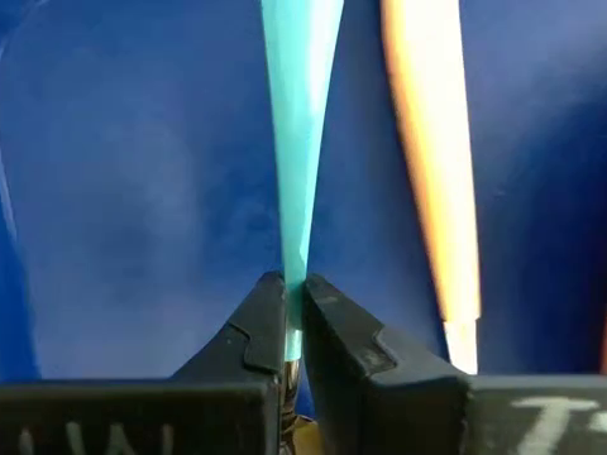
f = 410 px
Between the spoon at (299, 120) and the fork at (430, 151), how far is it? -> It's about 48 mm.
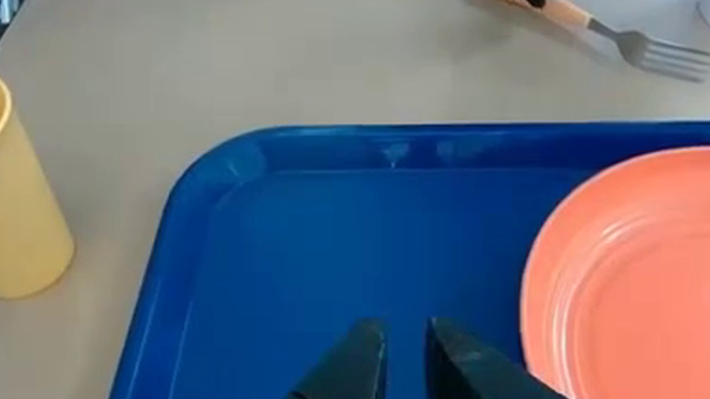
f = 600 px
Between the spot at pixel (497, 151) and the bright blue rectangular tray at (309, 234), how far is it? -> It's about 127 mm.
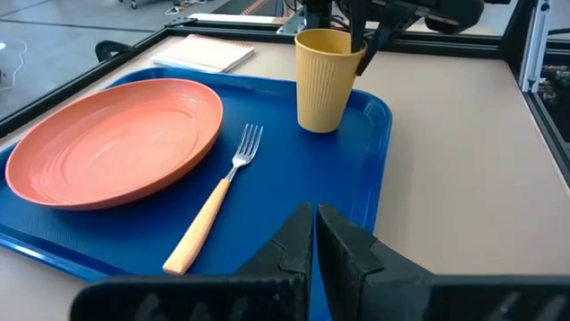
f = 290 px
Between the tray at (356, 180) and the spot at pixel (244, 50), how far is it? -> It's about 423 mm.
